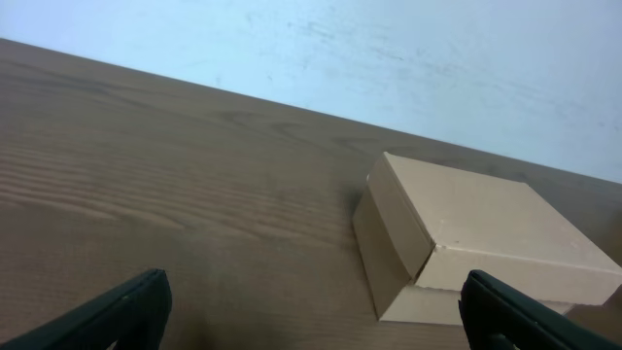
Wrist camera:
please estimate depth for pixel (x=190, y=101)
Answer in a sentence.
It's about 514 mm away.
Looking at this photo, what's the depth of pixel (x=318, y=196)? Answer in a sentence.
I'd say 409 mm.
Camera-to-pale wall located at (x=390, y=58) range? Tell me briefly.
592 mm or so.
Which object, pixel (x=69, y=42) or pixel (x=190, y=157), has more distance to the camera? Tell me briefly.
Pixel (x=69, y=42).
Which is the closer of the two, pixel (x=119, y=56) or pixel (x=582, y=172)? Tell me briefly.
Pixel (x=119, y=56), by the look of it.
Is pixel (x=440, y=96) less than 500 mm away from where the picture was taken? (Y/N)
N.
